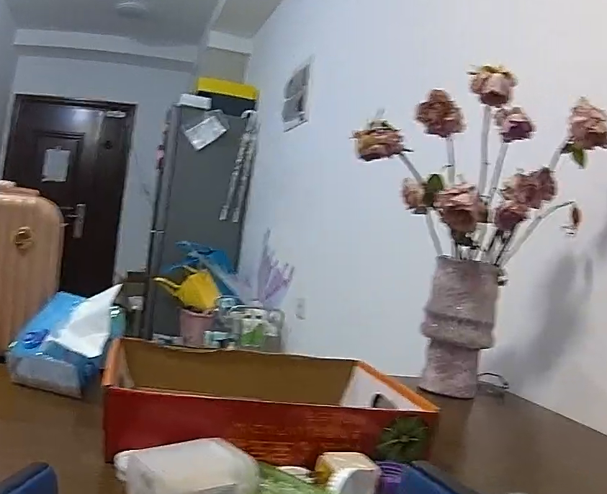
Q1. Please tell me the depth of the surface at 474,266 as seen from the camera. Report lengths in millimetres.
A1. The depth is 889 mm.

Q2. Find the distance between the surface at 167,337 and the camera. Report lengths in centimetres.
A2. It's 324.4 cm away.

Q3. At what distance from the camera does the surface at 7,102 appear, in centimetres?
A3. I'd say 428.1 cm.

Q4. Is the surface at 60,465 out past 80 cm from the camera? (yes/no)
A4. No

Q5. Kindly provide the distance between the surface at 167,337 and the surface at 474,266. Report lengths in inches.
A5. 105.0 in or so.

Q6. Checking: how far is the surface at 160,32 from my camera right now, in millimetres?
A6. The surface at 160,32 sits about 4326 mm away.

